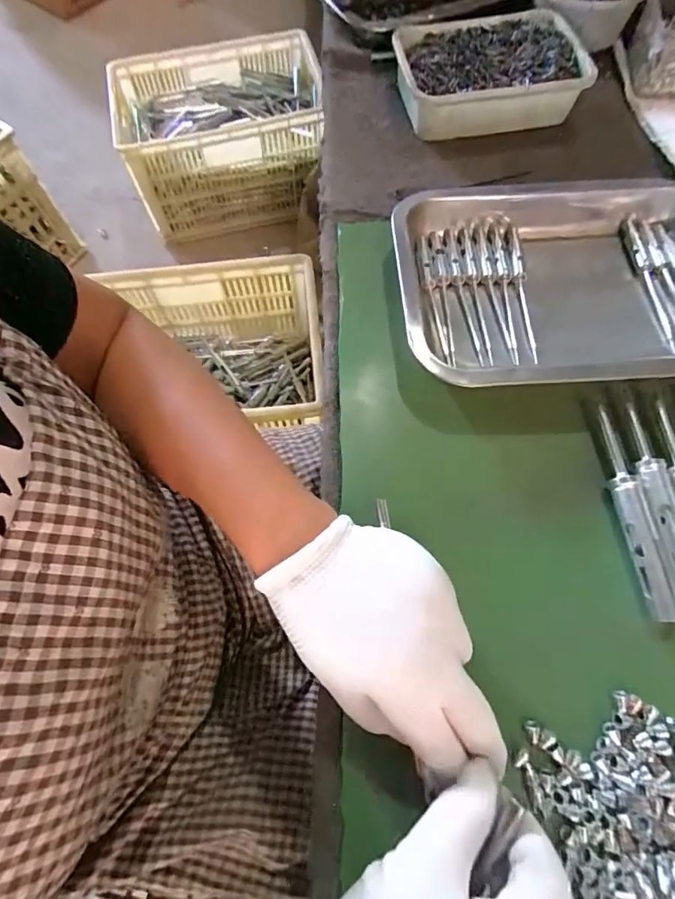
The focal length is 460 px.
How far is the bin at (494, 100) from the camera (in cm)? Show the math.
Endpoints: (398, 90), (595, 65)
Actual span ≈ 20.0 cm
Apparent span = sqrt((595 - 398)^2 + (90 - 65)^2) = 199 px
Distance from the camera = focal length * actual span / apparent span = 460 * 20.0 / 199 = 46.2 cm
